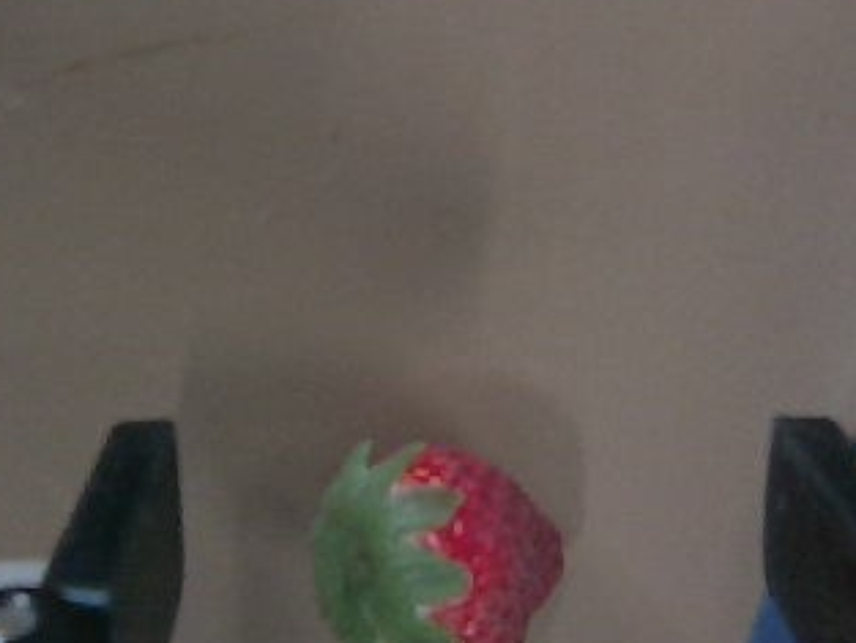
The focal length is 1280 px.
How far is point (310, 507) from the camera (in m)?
0.189
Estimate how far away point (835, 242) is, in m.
0.174
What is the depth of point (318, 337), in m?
0.181
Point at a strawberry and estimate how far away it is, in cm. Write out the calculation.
Position in the image: (441, 556)
Opposite edges: (321, 507), (526, 624)
Span in pixels = sqrt((526 - 321)^2 + (624 - 507)^2) = 236 px
Real span: about 3.1 cm
Distance = focal length * real span / span in pixels = 1280 * 3.1 / 236 = 16.8 cm
